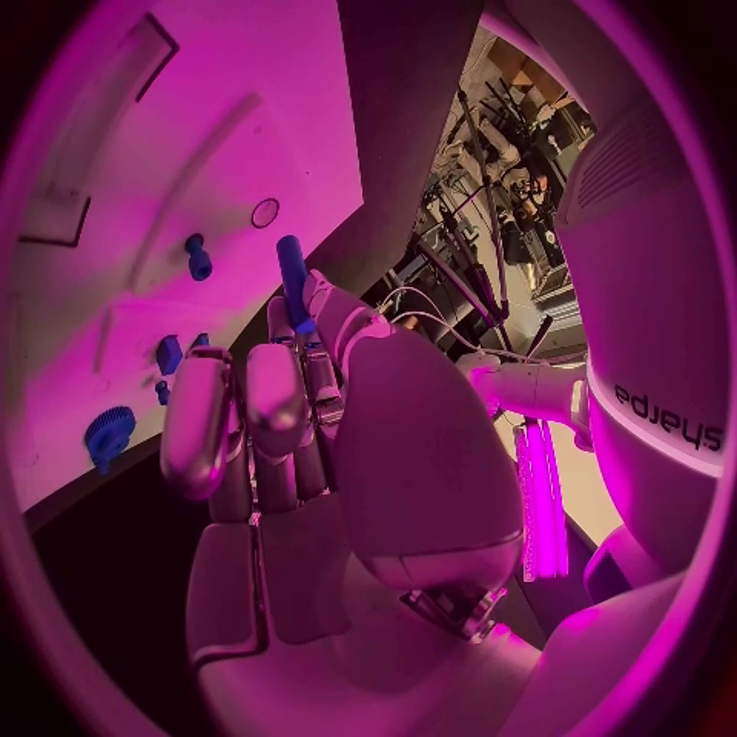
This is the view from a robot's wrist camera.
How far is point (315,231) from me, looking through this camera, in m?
0.19 m.
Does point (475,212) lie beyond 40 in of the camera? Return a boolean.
True
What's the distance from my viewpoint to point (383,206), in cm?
26 cm.
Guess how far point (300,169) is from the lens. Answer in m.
0.12 m.
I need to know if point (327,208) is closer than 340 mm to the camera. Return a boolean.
True
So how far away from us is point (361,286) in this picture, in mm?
532 mm.
